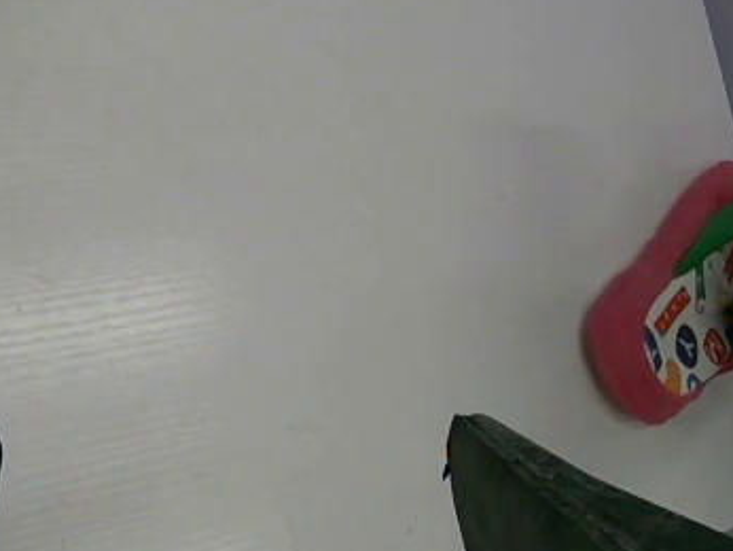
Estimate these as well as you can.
Prompt: Camera-to-spot at pixel (634, 272) range? Measure in centimeters. Roughly is fine. Write numbers in words.
Response: fifty-four centimetres

Prompt: In terms of distance from the camera, does the spot at pixel (592, 229) exceed the spot at pixel (43, 494)? True or false?
Response: true

Prompt: Estimate the camera's range to the spot at pixel (541, 140). Measure in centimeters. Roughly is fine. Write numbers in words.
Response: fifty-four centimetres

Prompt: What depth does the camera see the spot at pixel (517, 121) at? Measure in centimeters. Roughly is fine. Write numbers in words.
Response: fifty-three centimetres

